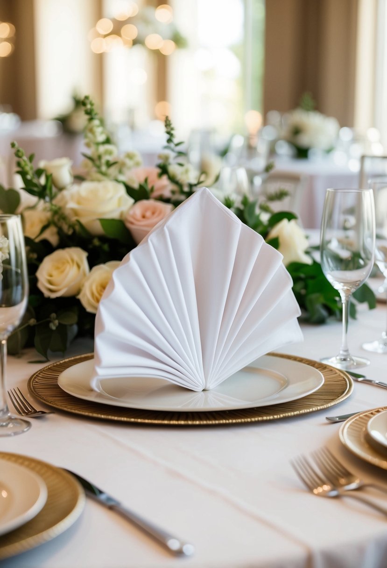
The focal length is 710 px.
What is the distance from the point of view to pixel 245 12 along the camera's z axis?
928cm

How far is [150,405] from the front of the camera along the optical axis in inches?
36.7

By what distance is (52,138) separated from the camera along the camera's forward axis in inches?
240

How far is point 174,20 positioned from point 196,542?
10.2 metres

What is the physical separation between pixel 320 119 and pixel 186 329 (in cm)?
492

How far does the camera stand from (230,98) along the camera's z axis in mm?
9812

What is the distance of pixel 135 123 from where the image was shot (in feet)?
22.3

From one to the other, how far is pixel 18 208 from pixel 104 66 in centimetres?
1034

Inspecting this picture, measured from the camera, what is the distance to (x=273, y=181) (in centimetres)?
378

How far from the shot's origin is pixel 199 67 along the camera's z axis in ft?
33.4

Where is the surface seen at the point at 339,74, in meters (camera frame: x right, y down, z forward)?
(1.58, -2.27, 7.68)

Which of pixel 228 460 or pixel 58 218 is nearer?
pixel 228 460

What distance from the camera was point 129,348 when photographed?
0.96 metres

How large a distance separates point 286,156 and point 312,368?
4.94 metres

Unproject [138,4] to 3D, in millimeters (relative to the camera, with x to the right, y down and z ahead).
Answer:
(-821, -4192, 10656)

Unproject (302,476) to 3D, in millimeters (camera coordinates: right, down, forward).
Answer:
(117, 207, 764)

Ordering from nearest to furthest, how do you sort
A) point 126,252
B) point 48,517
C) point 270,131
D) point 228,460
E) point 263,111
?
point 48,517 → point 228,460 → point 126,252 → point 270,131 → point 263,111

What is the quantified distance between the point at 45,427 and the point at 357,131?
6810 millimetres

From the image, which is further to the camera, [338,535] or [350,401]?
[350,401]

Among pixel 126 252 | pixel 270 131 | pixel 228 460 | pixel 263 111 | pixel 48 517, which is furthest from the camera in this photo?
pixel 263 111

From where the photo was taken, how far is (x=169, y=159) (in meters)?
1.52

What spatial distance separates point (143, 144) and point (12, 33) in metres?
6.75

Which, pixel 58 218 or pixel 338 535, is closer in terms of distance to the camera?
pixel 338 535
